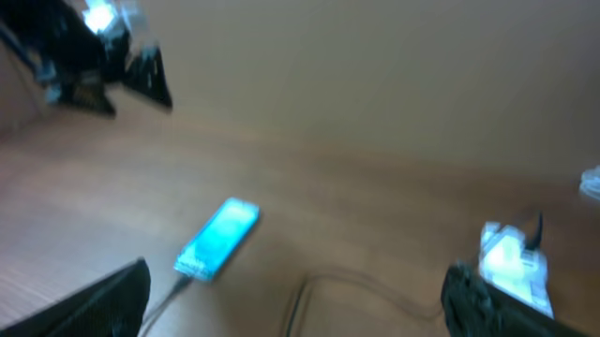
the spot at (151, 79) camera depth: 35.1 cm
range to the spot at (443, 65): 56.8 cm
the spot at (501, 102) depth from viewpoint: 56.9 cm
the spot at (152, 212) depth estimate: 53.9 cm
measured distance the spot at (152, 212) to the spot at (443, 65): 59.9 cm
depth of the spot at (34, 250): 47.3 cm
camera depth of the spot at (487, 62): 54.0 cm
